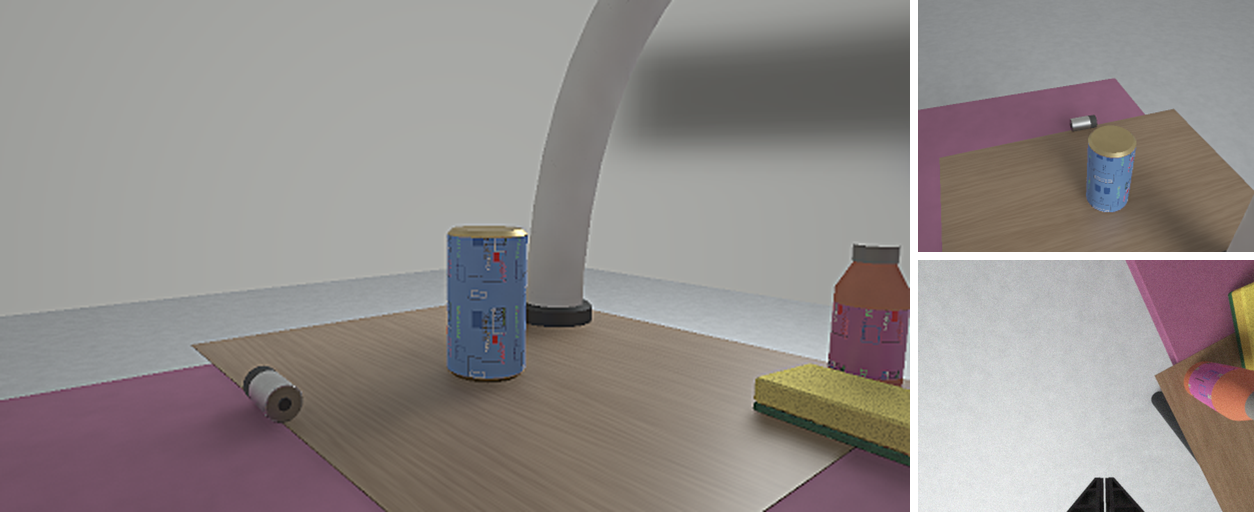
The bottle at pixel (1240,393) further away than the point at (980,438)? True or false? false
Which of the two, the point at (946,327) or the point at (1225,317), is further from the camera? In terms of distance to the camera, between the point at (946,327) and the point at (1225,317) the larger belongs to the point at (946,327).
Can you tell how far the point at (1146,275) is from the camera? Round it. The estimated depth of the point at (1146,275) from the camera is 22 cm.
